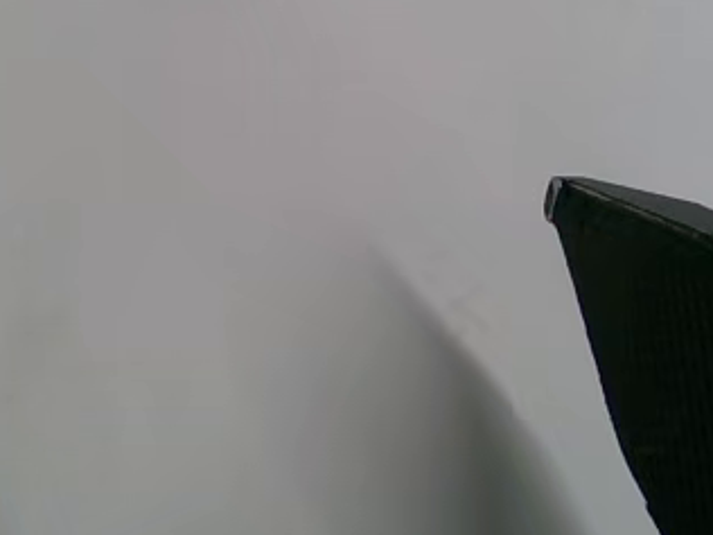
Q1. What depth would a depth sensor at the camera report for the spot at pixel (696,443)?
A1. 8 cm

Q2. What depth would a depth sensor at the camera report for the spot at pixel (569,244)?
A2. 10 cm

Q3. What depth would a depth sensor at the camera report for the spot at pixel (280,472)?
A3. 11 cm

